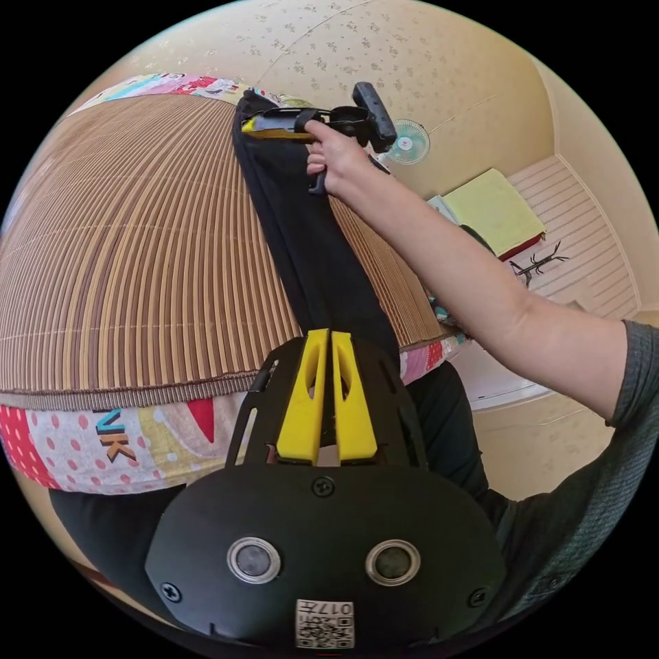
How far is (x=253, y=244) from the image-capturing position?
0.27 m

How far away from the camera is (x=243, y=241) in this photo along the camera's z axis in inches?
10.12

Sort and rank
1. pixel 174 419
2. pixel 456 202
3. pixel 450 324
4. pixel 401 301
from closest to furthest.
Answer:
pixel 174 419 < pixel 401 301 < pixel 450 324 < pixel 456 202

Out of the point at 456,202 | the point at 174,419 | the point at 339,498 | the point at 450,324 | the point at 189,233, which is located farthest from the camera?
the point at 456,202

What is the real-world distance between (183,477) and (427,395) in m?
0.75

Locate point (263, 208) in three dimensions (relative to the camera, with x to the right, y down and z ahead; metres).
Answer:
(-0.125, -0.229, 0.287)

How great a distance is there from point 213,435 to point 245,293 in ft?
0.57

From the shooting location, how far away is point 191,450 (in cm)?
14.8

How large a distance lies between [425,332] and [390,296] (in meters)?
0.19

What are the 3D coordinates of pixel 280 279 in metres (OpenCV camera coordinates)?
(-0.081, -0.088, 0.280)

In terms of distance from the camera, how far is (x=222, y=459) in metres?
0.17

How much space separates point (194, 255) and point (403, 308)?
50.1 centimetres

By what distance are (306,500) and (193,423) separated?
17.5 centimetres

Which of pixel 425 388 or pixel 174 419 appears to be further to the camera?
pixel 425 388

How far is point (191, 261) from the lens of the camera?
0.634 ft

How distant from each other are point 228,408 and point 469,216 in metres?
3.64

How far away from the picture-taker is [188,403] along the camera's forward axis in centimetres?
15.2

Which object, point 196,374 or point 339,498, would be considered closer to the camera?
point 339,498

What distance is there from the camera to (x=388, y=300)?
49.0 centimetres

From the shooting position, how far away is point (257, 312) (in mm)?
235

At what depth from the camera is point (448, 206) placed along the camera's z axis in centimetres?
233.8

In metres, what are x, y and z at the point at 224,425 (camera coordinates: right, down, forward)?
(-0.117, 0.094, 0.175)
